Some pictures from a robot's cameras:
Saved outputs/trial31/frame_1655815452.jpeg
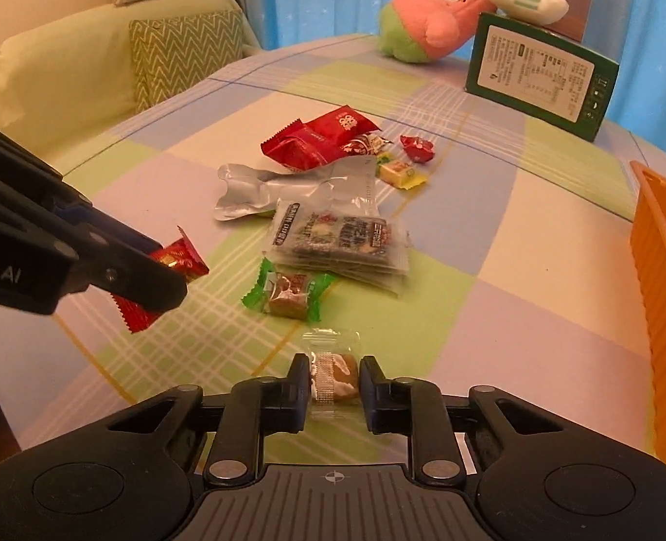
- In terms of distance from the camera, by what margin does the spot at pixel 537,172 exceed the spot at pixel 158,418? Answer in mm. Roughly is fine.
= 236
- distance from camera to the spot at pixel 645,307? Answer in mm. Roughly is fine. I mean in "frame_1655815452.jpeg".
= 200
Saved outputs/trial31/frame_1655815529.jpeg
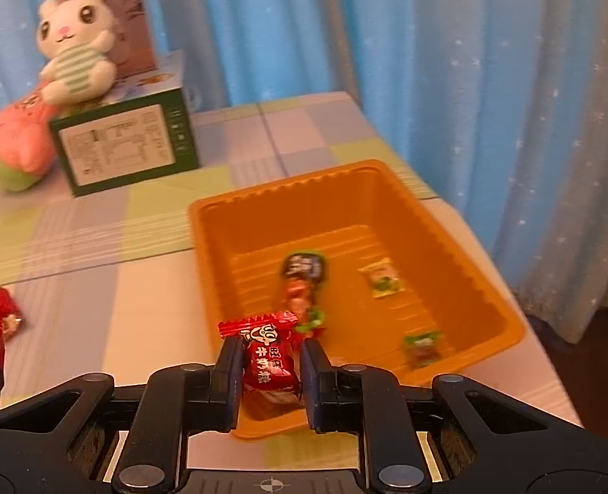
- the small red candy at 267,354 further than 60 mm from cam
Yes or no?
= yes
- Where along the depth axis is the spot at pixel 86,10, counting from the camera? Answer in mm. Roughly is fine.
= 499
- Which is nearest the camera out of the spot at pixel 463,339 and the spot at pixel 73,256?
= spot at pixel 463,339
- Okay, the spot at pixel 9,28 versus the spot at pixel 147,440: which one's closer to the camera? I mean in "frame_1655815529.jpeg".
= spot at pixel 147,440
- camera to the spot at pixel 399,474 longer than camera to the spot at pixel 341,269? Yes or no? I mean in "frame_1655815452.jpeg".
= no
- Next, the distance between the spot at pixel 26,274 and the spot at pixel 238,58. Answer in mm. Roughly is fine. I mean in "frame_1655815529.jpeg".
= 601
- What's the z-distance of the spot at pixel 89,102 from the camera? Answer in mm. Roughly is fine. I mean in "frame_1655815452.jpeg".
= 914
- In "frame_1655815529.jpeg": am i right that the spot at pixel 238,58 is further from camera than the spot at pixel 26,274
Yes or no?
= yes
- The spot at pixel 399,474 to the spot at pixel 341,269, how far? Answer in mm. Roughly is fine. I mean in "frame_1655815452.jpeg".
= 152
